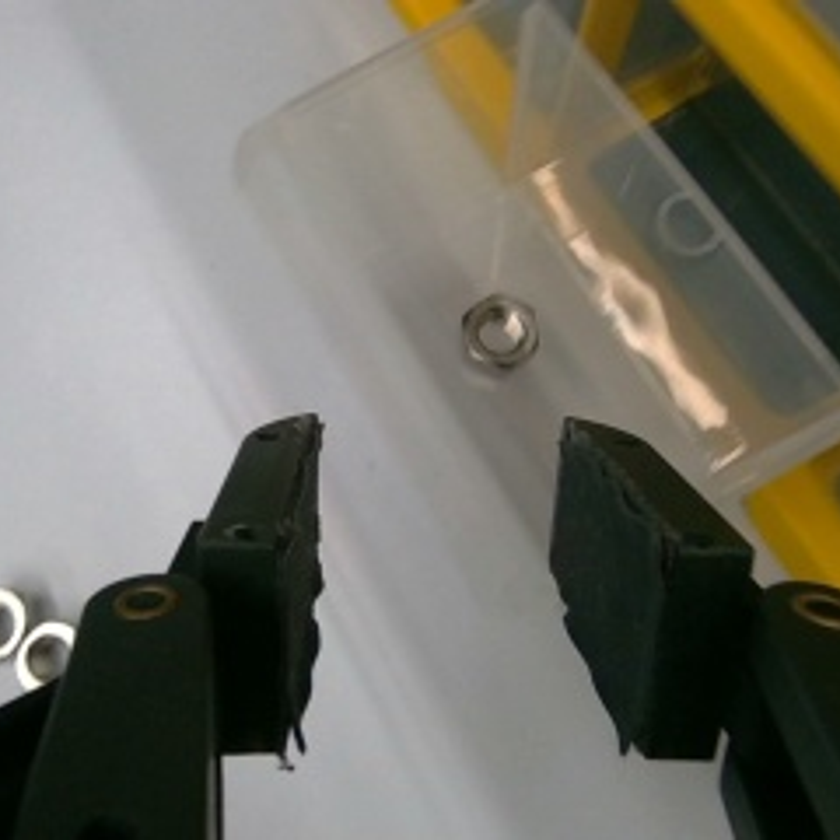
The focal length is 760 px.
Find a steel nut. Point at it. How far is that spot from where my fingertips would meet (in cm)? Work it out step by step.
Where the fingertips would meet: at (423, 464), depth ≈ 11.2 cm
Steel nut: at (502, 330), depth ≈ 25.5 cm
Forward = object depth - fingertip depth = 25.5 - 11.2 = 14.3 cm
Right of the fingertips ≈ 3.8 cm
Down from the fingertips ≈ -3.6 cm
Total distance = √(forward² + right² + down²) = √(14.3² + 3.8² + (-3.6)²) = 15.2 cm
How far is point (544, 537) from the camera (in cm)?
23.7
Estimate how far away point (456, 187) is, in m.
0.27
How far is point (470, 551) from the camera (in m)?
0.24
